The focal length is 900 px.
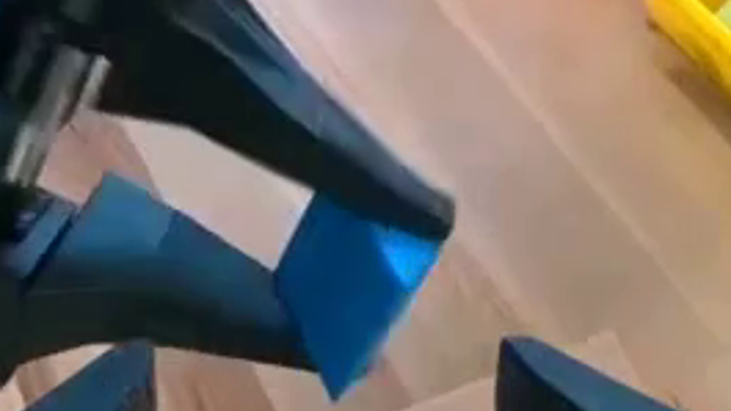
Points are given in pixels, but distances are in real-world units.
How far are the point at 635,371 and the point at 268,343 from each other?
0.528 ft

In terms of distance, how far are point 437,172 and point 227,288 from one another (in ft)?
0.564

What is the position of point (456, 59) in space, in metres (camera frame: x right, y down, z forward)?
(0.033, -0.056, 0.353)

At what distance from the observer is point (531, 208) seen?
32.4 cm

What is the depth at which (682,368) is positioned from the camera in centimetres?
29.3

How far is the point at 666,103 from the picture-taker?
32.8 cm

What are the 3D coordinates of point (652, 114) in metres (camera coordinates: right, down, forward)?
(0.098, -0.032, 0.327)

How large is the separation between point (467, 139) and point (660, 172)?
2.63 inches

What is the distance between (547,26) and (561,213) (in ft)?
0.249

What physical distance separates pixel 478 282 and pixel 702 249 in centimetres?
7.2

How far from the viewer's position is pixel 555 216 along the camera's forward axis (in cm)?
32.1

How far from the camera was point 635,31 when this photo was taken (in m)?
0.341

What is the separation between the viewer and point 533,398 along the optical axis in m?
0.096

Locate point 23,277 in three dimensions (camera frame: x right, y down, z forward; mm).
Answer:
(-62, 13, 154)

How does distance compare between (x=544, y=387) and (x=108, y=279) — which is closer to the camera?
(x=544, y=387)

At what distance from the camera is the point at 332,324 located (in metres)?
0.172

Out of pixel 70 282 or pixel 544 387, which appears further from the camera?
pixel 70 282

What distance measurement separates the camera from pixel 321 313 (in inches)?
6.84

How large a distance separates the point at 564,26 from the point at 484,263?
97 millimetres

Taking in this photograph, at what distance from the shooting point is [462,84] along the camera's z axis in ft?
1.143
